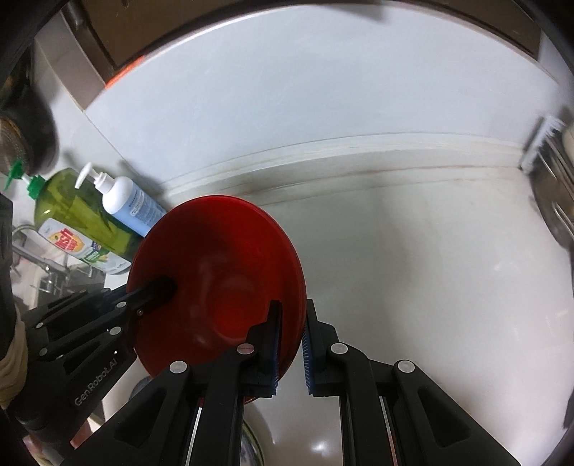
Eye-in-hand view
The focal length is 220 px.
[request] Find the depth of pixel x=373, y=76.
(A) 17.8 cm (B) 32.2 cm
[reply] (A)
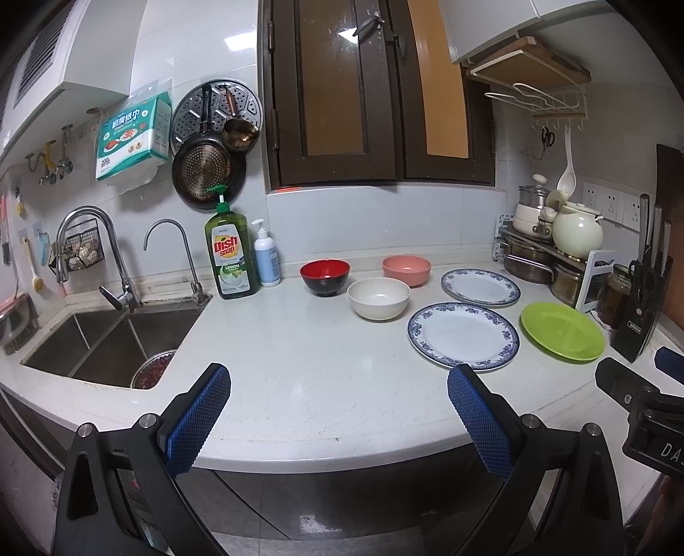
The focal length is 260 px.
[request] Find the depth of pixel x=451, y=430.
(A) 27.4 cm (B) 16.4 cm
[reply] (A)
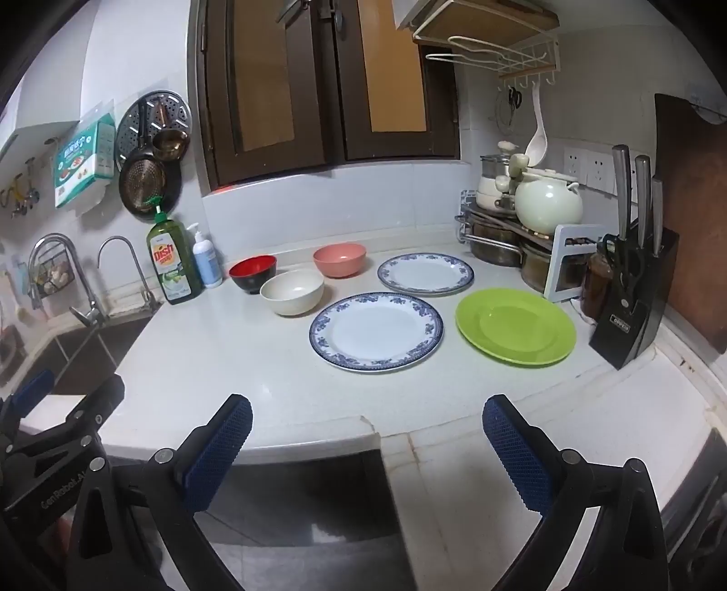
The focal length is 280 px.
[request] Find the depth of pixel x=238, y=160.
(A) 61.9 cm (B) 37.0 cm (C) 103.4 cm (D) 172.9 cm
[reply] (A)
